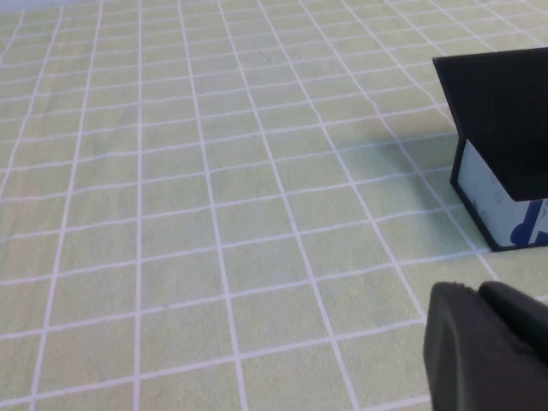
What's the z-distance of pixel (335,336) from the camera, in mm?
That's 258 millimeters.
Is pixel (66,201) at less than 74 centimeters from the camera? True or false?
true
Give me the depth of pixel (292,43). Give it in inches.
Maybe 21.3 inches.
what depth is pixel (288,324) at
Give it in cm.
The camera is 26.6 centimeters from pixel (288,324).
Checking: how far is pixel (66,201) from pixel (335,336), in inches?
Best guess: 8.3 inches.
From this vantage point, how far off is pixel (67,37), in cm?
59.5 centimeters from the camera.
